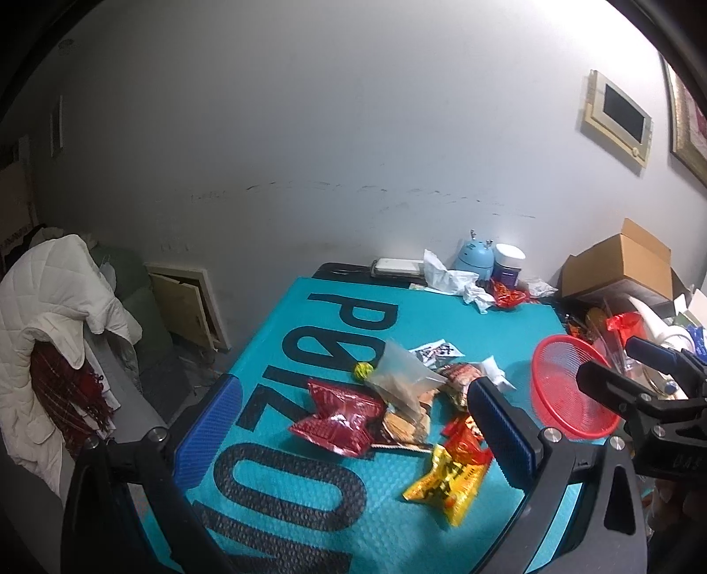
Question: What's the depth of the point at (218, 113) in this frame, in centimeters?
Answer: Maybe 52.5 centimeters.

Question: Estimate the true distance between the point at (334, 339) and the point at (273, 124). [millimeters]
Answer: About 511 millimeters, straight-line.

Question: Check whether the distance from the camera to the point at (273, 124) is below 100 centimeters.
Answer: yes

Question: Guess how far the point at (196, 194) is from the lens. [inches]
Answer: Somewhere near 26.4 inches.

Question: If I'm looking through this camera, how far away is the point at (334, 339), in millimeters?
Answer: The camera is 435 millimeters from the point at (334, 339).

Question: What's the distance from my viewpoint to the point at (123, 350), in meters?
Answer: It's 0.502 meters away.

